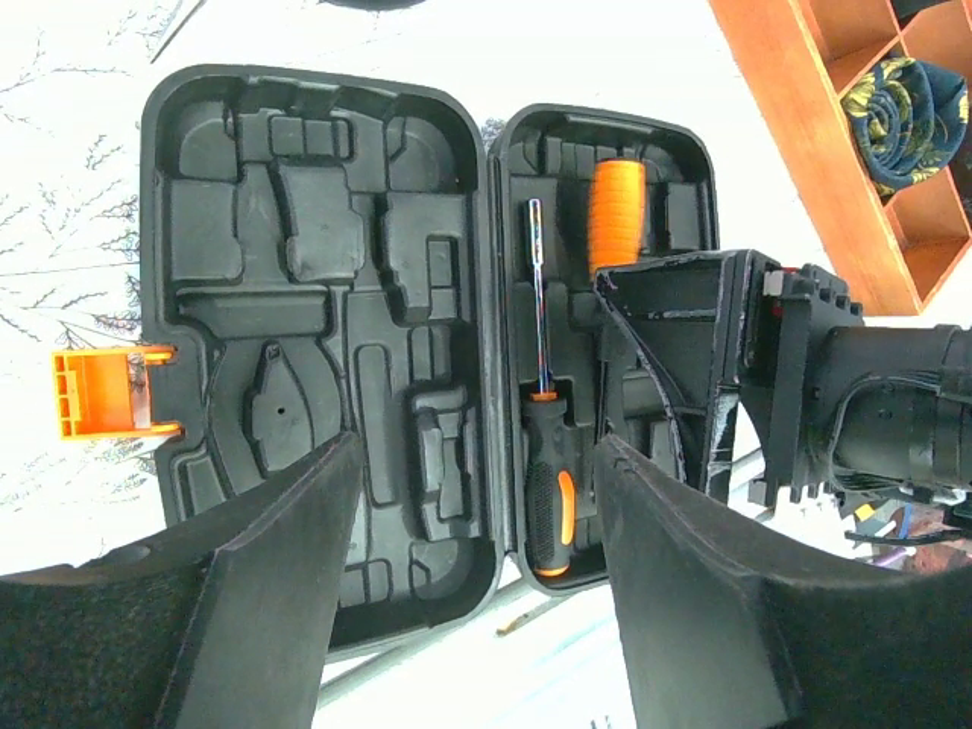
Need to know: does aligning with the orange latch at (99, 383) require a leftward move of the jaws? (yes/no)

Yes.

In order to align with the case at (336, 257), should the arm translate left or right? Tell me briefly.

It's left for the case at (336, 257).

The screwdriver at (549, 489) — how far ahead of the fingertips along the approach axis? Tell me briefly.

6.8 centimeters or so.

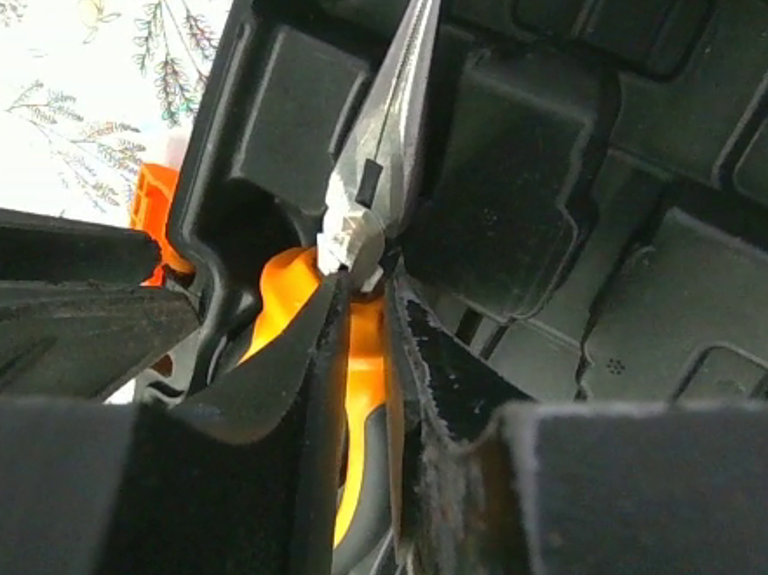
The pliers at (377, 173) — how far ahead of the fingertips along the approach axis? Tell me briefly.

1.2 centimeters or so.

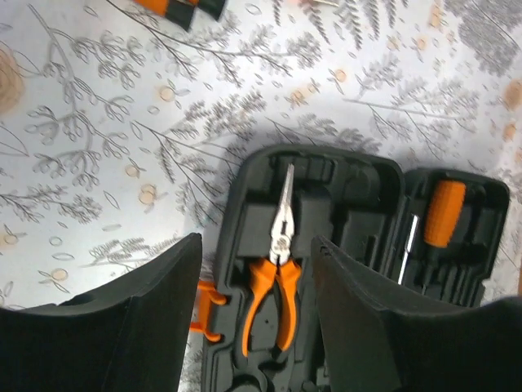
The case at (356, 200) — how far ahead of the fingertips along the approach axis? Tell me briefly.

8.7 centimeters or so.

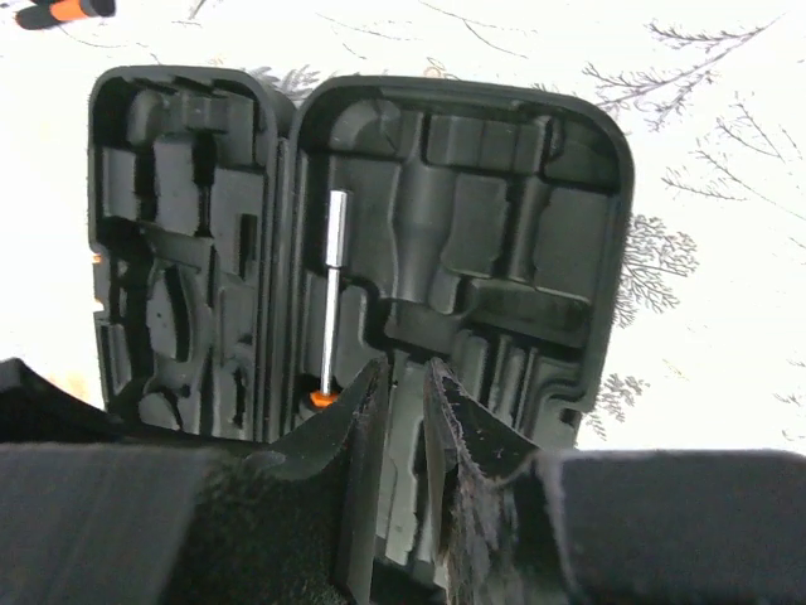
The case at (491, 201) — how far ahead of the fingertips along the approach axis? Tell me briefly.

7.3 centimeters or so.

